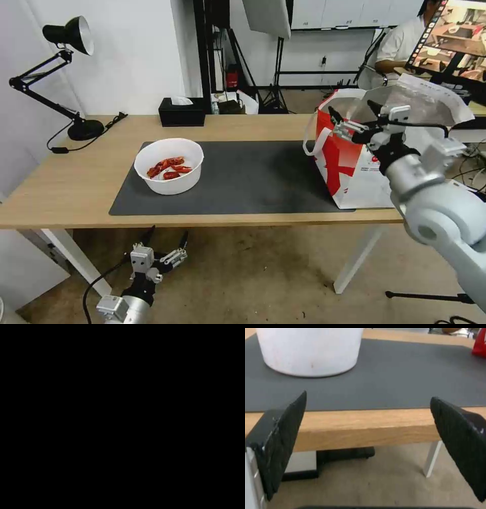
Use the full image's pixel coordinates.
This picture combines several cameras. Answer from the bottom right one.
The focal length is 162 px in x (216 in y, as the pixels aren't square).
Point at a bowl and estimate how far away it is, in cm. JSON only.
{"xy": [308, 334], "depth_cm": 25.1}
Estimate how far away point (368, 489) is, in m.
1.085
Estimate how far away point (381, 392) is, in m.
0.284
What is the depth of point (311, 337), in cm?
25.4
